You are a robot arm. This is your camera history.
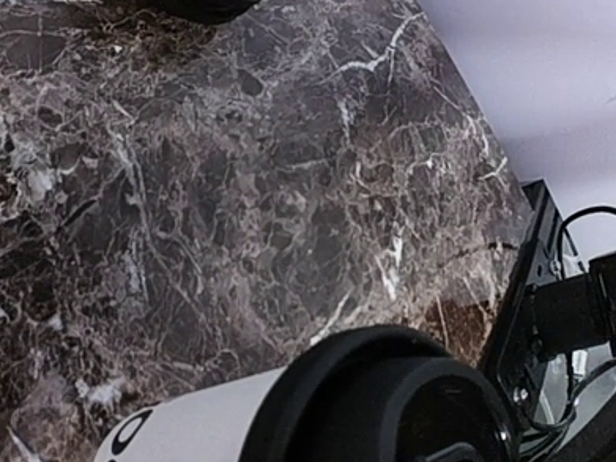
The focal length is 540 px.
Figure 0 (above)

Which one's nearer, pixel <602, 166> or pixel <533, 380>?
pixel <533, 380>

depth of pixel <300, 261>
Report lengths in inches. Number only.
10.6

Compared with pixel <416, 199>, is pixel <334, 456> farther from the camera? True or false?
false

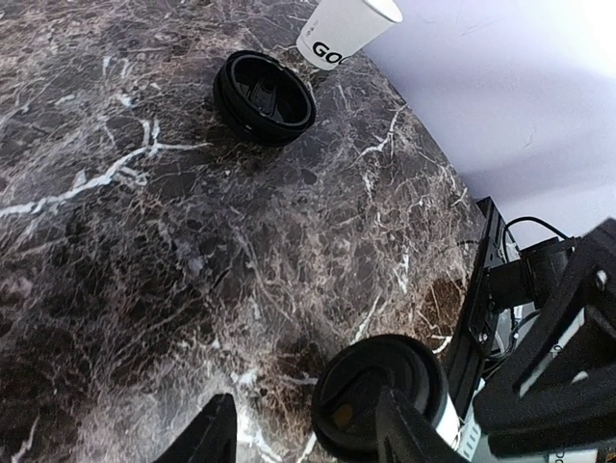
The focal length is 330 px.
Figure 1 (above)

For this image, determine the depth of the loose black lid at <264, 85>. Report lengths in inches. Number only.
10.7

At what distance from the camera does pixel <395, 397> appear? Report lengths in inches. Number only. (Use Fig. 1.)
3.3

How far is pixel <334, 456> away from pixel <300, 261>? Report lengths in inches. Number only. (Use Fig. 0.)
7.2

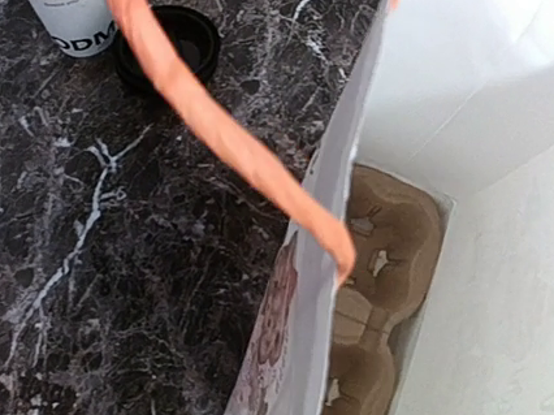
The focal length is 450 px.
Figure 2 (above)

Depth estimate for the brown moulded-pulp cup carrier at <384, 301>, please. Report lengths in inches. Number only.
11.7

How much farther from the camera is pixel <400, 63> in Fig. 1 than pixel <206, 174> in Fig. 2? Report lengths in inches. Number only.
5.8

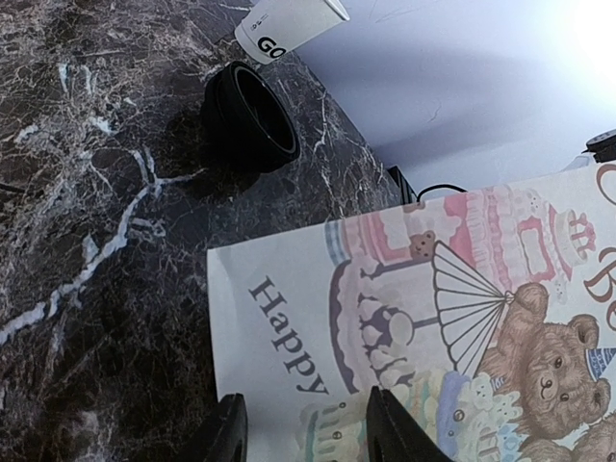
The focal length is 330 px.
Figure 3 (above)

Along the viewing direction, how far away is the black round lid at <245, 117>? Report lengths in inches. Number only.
8.0

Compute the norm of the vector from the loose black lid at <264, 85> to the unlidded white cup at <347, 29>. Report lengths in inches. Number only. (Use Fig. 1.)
5.0

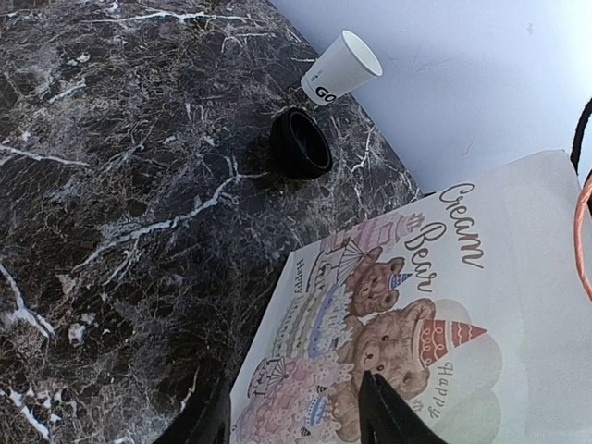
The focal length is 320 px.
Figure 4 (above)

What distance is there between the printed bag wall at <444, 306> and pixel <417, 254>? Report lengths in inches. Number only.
1.9

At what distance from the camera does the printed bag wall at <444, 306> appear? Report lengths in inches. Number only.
6.1

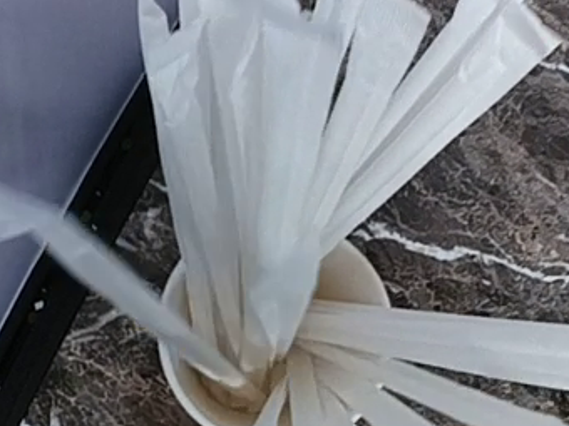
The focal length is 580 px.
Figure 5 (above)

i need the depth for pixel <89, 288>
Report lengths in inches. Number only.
12.1

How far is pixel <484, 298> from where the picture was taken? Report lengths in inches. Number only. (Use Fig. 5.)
13.5

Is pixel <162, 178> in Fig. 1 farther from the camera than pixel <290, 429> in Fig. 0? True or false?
true

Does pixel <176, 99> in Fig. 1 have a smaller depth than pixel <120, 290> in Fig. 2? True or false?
true

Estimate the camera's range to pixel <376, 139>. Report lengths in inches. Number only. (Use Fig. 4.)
23.5

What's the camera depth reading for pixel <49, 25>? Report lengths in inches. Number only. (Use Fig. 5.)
9.8

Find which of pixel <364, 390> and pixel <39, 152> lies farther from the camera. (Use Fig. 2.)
pixel <39, 152>

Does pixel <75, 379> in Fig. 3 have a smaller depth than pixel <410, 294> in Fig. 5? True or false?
true

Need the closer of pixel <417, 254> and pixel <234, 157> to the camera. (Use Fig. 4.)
pixel <417, 254>

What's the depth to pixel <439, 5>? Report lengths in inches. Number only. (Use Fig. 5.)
16.4

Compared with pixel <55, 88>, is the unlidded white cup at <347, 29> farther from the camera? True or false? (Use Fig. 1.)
true

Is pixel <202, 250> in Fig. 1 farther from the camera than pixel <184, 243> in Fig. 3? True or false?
true

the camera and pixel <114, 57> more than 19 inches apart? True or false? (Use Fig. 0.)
false

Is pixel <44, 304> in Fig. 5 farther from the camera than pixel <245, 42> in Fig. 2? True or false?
false

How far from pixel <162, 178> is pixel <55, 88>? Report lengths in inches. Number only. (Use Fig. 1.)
4.5

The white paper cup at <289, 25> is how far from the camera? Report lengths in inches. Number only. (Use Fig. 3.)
11.8

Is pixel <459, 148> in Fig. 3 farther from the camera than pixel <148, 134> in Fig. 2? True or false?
true

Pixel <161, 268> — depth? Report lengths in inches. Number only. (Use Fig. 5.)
12.6

